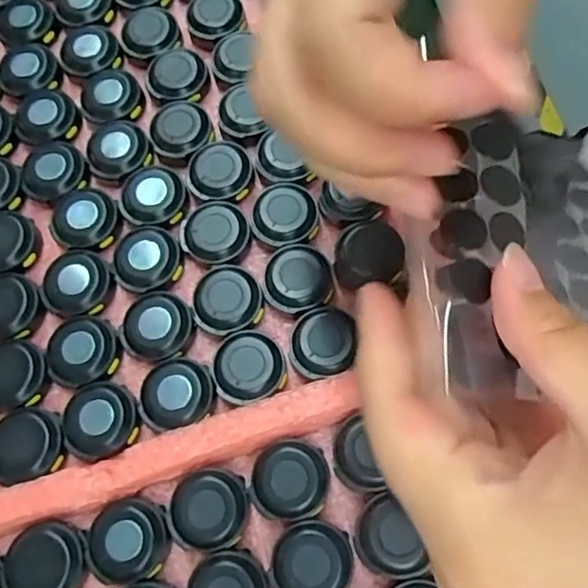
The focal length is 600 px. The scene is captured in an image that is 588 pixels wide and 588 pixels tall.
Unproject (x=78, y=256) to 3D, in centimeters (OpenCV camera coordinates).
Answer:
(-9.5, -1.7, 26.5)

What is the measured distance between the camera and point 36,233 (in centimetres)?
27.7

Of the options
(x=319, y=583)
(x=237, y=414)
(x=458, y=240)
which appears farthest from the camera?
(x=237, y=414)

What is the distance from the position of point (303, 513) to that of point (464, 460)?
105mm

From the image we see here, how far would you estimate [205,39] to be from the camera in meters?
0.302

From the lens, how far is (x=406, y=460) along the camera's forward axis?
141 millimetres

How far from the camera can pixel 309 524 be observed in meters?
0.224

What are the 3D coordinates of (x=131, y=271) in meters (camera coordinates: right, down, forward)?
(-0.070, -0.010, 0.260)

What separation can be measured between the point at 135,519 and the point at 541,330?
0.529 feet

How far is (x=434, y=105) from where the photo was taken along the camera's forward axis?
13.2cm

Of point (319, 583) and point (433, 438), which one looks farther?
point (319, 583)

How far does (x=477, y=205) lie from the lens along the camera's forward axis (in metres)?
0.176

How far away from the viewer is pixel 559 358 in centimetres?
14.7

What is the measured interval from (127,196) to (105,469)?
118 mm

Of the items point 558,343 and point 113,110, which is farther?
point 113,110

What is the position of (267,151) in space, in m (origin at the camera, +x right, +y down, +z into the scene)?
(-0.012, -0.065, 0.275)

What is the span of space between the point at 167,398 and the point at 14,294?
0.084 metres

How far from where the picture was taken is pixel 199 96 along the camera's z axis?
29.4 cm

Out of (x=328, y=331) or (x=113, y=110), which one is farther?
(x=113, y=110)

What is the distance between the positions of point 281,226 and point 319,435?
0.090 metres

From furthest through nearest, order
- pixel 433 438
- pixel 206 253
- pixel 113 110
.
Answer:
1. pixel 113 110
2. pixel 206 253
3. pixel 433 438

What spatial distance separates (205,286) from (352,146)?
0.126 meters

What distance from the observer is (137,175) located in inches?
10.83
